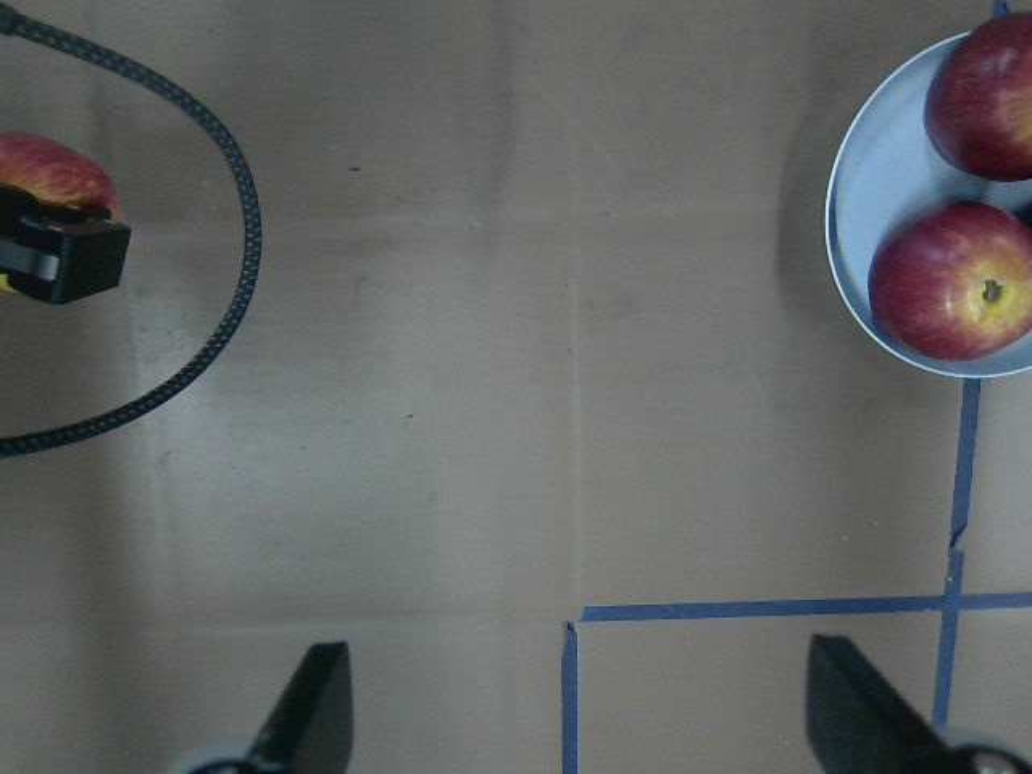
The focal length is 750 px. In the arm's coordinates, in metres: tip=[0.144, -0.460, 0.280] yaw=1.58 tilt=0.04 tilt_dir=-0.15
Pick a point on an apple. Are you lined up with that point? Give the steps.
Apple: pixel (952, 274)
Going straight down, the gripper lands at: (544, 424)
Gap right in the image ≈ 0.194 m
Gap up in the image ≈ 0.083 m
Image right, in the arm's axes = (cos(yaw), sin(yaw)) = (cos(1.58), sin(1.58)) = (-0.009, 1.000)
Image up, in the arm's axes = (-sin(yaw), cos(yaw)) = (-1.000, -0.009)
Move = gap right × image right + gap up × image up = 0.194 × (-0.009, 1.000) + 0.083 × (-1.000, -0.009) = (-0.085, 0.193) m
Goal = tip + move = (0.144, -0.460) + (-0.085, 0.193) = (0.059, -0.267) m
Distance to move = √((-0.085)² + 0.193²) = 0.211 m
Lined up (within 0.02 m)? 0.211 ≥ 0.02, so no
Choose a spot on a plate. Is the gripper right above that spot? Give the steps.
Plate: pixel (890, 176)
Going straight down, the gripper lands at: (544, 424)
Gap right in the image ≈ 0.189 m
Gap up in the image ≈ 0.136 m
Image right, in the arm's axes = (cos(yaw), sin(yaw)) = (cos(1.58), sin(1.58)) = (-0.009, 1.000)
Image up, in the arm's axes = (-sin(yaw), cos(yaw)) = (-1.000, -0.009)
Move = gap right × image right + gap up × image up = 0.189 × (-0.009, 1.000) + 0.136 × (-1.000, -0.009) = (-0.138, 0.188) m
Goal = tip + move = (0.144, -0.460) + (-0.138, 0.188) = (0.006, -0.272) m
Distance to move = √((-0.138)² + 0.188²) = 0.233 m
Lined up (within 0.02 m)? 0.233 ≥ 0.02, so no
